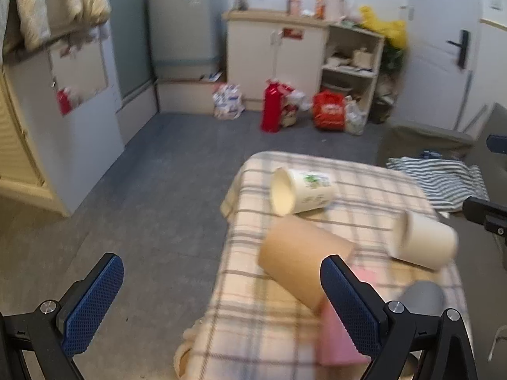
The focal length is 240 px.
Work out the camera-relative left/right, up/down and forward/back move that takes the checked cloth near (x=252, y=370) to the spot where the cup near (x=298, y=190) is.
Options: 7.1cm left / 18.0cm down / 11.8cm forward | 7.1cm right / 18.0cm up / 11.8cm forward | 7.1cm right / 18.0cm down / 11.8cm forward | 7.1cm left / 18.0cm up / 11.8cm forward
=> 7.1cm right / 18.0cm up / 11.8cm forward
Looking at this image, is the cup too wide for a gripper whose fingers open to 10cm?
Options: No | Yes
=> No
